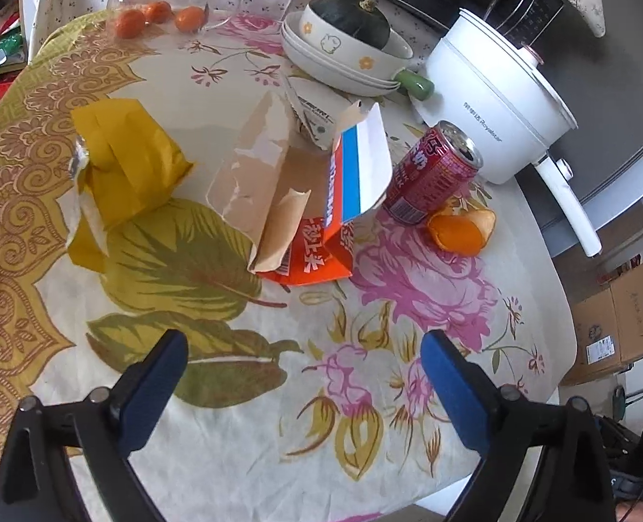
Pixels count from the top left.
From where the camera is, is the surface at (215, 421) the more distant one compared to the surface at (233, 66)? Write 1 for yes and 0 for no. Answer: 0
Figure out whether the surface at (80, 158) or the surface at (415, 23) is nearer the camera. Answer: the surface at (80, 158)
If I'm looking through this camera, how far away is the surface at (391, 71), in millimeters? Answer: 276 mm
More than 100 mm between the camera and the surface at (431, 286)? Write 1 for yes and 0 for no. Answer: 1
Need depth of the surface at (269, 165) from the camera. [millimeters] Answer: 157 mm
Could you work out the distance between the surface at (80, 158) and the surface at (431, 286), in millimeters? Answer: 268 mm
